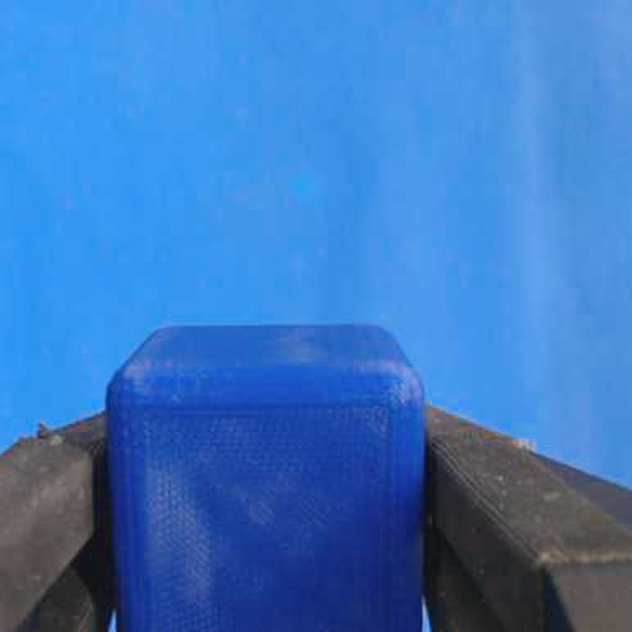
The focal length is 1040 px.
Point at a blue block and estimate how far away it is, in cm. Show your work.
Position in the image: (266, 446)
Edges: (113, 500), (421, 500)
Apparent size = 421 - 113 = 308 px
Actual size ≈ 3.8 cm
Distance from the camera = focal length · actual size / apparent size = 1040 · 3.8 / 308 = 12.8 cm
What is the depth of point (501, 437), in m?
0.137
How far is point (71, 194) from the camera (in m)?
0.377
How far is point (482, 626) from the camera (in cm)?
12.8
